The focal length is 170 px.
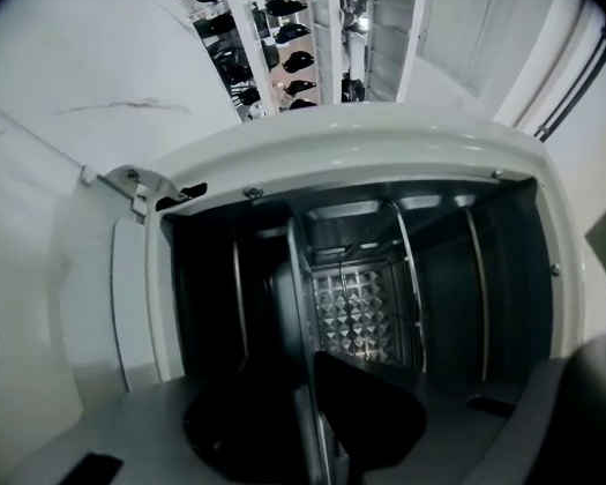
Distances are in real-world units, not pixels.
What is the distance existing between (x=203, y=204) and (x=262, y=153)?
0.04 meters

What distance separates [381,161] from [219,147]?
0.08 meters

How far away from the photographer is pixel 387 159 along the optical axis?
76 mm

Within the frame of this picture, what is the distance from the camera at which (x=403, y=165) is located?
3.02 inches

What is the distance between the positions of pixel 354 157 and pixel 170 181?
3.70 inches

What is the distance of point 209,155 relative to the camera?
77 mm

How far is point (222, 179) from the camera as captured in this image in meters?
0.08

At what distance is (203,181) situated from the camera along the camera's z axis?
7.9 centimetres

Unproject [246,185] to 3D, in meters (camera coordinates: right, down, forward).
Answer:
(-0.026, -0.027, 0.078)

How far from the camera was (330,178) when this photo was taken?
0.08 m

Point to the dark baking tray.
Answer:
(305, 316)

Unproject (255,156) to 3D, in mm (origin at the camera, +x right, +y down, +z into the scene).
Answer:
(-22, -41, 78)

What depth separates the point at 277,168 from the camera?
7.8 cm

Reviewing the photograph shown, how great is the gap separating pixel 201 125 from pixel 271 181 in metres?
0.18

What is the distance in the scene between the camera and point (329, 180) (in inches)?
3.22
